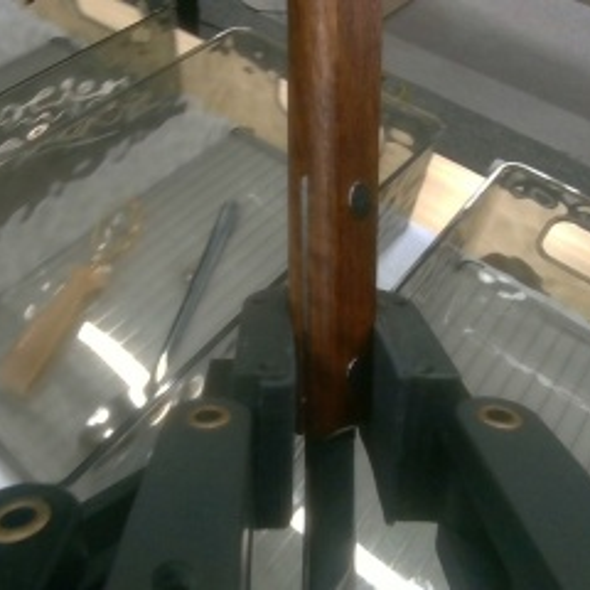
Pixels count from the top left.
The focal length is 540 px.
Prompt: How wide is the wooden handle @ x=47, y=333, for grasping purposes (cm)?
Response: 2.0

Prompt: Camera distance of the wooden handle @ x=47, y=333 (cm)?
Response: 27.7

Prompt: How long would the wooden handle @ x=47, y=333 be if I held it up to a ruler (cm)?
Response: 8.0

